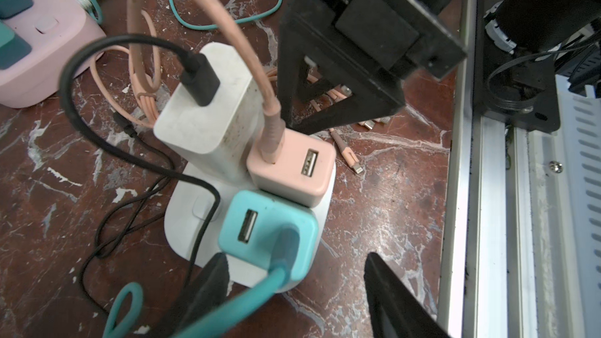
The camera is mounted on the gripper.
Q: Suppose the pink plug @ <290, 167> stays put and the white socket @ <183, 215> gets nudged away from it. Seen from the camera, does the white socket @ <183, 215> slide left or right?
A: left
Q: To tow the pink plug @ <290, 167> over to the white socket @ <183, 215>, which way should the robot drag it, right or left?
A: left
